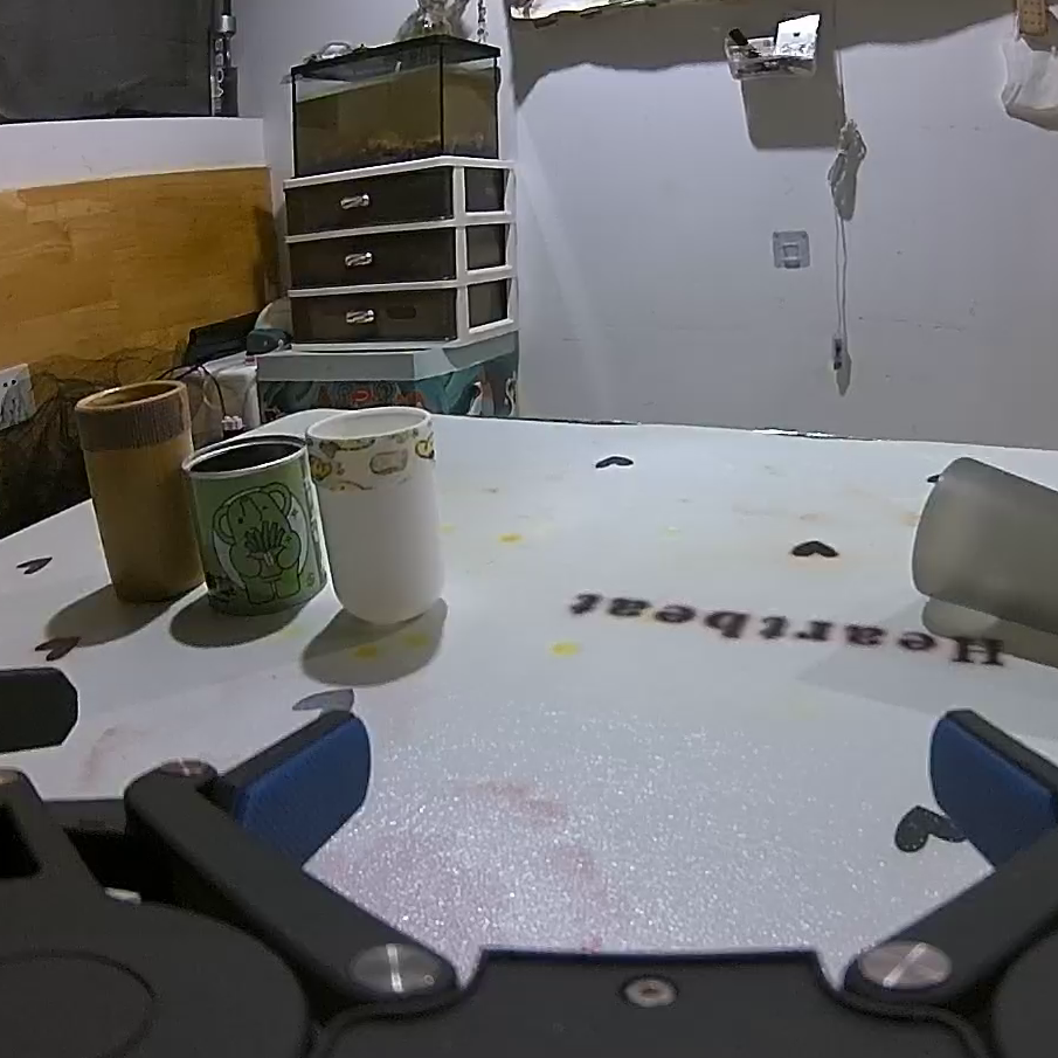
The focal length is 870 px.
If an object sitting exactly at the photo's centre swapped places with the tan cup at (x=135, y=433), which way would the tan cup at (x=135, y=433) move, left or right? right
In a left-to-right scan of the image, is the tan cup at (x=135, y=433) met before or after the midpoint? before
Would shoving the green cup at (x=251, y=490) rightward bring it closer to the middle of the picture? yes
